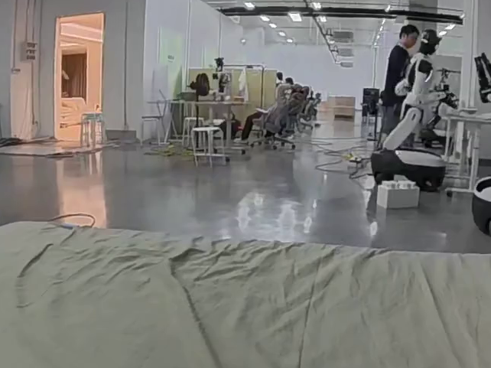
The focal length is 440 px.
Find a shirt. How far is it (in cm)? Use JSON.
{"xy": [401, 53], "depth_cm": 427.3}
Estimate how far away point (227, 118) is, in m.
6.335
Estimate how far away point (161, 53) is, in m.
6.978
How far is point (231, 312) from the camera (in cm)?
67.1
